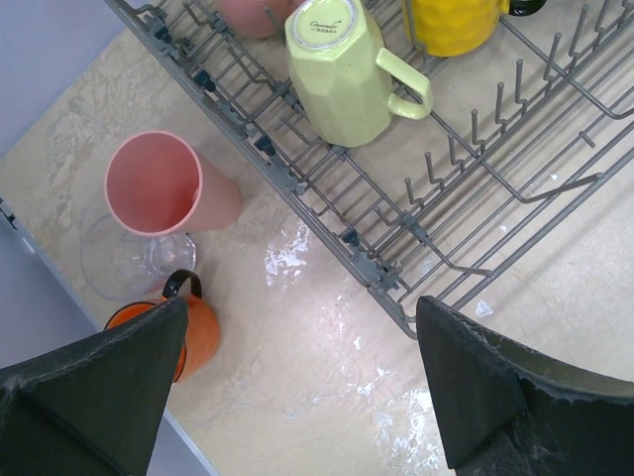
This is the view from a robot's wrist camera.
The spot at x=118, y=333 has a depth from the camera of 4.1 inches.
In the real scene, the spot at x=11, y=299 and the spot at x=217, y=365 are separated by 9.7 inches, point to point.
The camera is separated from the spot at x=253, y=77 by 16.7 inches.
The distance from the spot at x=174, y=301 to the spot at x=115, y=358 is 1.7 inches.
The spot at x=217, y=365 is at a depth of 17.0 inches.
Looking through the camera, the spot at x=115, y=358 is about 3.8 inches away.
